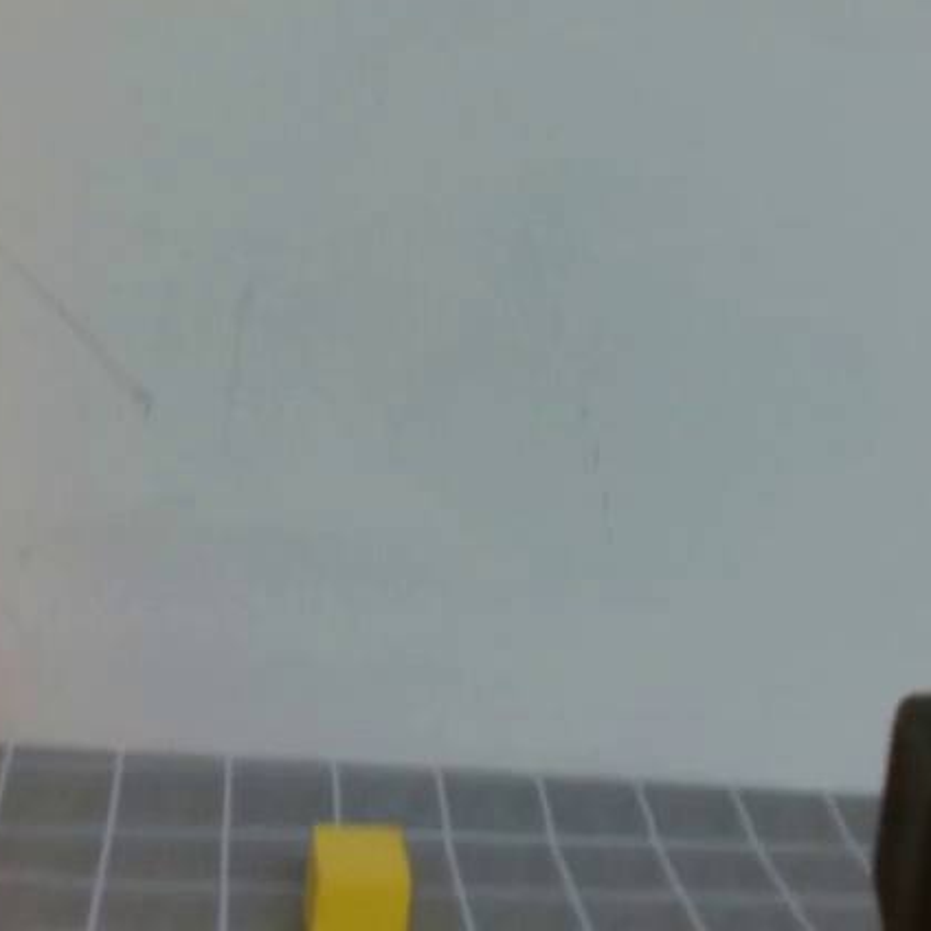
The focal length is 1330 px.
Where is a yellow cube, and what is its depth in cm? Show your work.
Pixel: (359, 866)
Opposite edges: (308, 878), (409, 878)
Size in pixels = 409 - 308 = 101 px
Real size: about 3.5 cm
Distance from the camera = focal length * real size / size in pixels = 1330 * 3.5 / 101 = 46.1 cm
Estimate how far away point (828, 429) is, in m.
0.585
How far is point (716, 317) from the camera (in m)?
0.565
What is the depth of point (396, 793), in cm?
58.5
